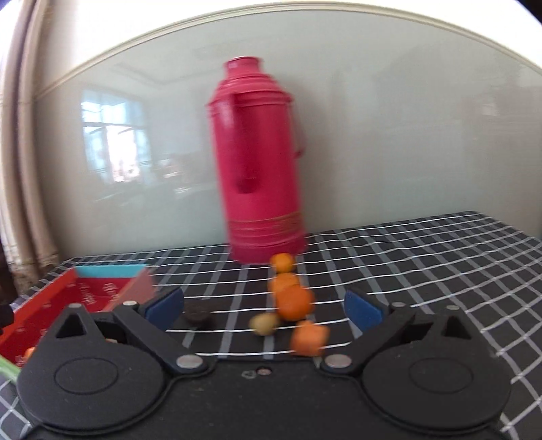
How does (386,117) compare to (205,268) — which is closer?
(205,268)

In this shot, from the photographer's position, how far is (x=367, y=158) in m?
0.502

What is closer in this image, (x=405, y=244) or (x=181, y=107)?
(x=405, y=244)

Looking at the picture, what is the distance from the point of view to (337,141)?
1.626 ft

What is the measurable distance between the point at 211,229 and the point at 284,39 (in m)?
0.462

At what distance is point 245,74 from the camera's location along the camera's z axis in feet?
1.147

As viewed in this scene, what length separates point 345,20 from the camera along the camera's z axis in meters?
0.408

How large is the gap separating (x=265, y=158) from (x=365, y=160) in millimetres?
258

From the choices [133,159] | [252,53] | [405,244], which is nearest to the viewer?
[405,244]

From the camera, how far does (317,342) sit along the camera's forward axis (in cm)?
20.1

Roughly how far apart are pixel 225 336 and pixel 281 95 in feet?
1.157

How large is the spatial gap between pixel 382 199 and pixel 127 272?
0.523 metres

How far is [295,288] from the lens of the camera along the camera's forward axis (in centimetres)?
27.2

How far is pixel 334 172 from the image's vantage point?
1.687 ft

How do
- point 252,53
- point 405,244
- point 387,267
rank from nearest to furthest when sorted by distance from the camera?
1. point 387,267
2. point 405,244
3. point 252,53

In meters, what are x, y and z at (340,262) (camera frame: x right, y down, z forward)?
(0.120, 0.051, 0.384)

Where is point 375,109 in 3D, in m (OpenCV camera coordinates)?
(0.243, -0.263, 0.470)

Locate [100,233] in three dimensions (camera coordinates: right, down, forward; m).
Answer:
(-0.438, 0.009, 0.574)

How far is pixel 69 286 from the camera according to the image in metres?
0.318

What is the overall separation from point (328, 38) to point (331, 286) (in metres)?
0.514

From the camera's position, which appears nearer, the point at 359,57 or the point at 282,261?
the point at 282,261

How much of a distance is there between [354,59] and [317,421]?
0.607 m

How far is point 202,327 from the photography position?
0.273 m
